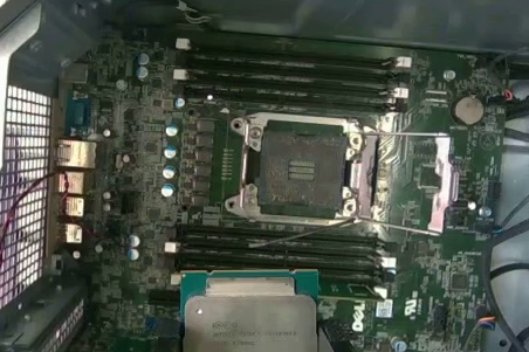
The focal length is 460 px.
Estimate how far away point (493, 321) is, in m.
0.316
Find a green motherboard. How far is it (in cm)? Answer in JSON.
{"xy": [221, 131], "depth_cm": 32.5}
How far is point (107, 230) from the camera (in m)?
0.326
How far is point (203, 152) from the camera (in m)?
0.321
